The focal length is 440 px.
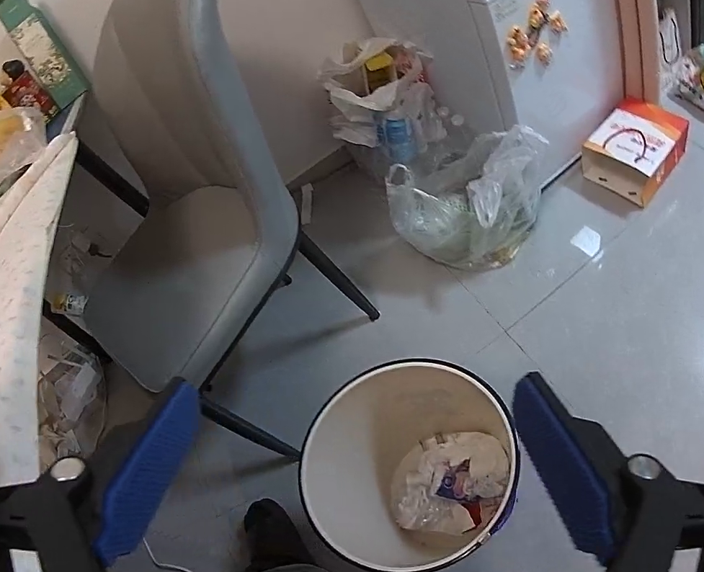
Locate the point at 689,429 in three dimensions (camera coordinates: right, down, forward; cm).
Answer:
(63.4, 28.5, 62.4)

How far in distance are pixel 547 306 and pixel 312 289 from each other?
60.9 cm

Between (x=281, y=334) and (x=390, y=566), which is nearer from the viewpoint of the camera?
(x=390, y=566)

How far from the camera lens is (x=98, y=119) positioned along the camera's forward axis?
965 millimetres

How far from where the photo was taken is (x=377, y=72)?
1.055 meters

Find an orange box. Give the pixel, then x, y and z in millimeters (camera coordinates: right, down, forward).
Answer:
[634, 151], at (684, -313, 876)

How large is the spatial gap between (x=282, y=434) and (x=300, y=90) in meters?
0.929

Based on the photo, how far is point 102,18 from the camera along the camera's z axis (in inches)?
32.45

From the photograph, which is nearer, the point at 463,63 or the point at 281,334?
the point at 463,63

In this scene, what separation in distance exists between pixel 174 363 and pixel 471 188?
64.7cm

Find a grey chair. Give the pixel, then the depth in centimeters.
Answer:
[203,165], 84.3 centimeters

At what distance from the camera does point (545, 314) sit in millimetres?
893

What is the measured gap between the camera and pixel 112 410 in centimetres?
126.2

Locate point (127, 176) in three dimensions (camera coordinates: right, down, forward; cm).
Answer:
(-62.0, -29.2, 108.4)

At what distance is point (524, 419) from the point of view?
0.103m

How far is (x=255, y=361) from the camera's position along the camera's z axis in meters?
1.130

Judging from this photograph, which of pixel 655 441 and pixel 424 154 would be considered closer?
pixel 655 441

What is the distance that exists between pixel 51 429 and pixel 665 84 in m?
2.265

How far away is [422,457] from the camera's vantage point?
0.636 m
